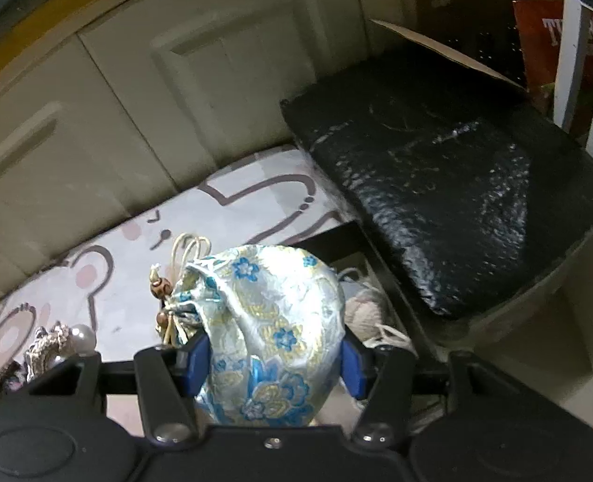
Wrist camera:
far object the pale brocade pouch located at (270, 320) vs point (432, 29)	Point (432, 29)
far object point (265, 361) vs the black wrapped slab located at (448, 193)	The black wrapped slab located at (448, 193)
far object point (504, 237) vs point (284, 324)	Point (504, 237)
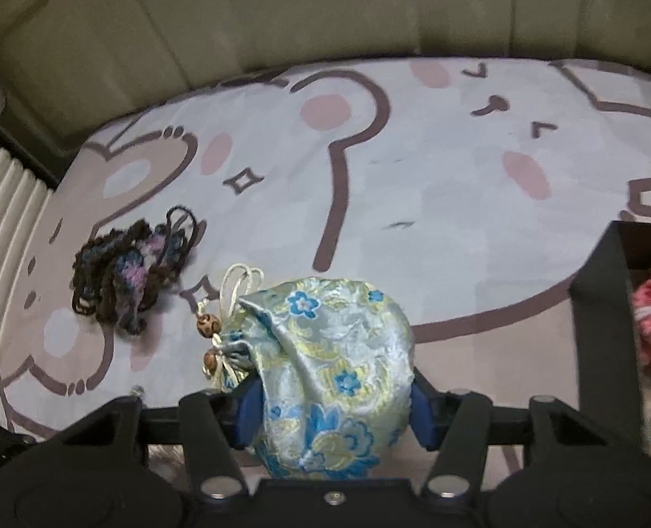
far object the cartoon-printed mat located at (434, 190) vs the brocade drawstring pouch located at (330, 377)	The cartoon-printed mat
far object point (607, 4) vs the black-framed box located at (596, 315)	Point (607, 4)
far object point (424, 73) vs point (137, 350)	Point (424, 73)
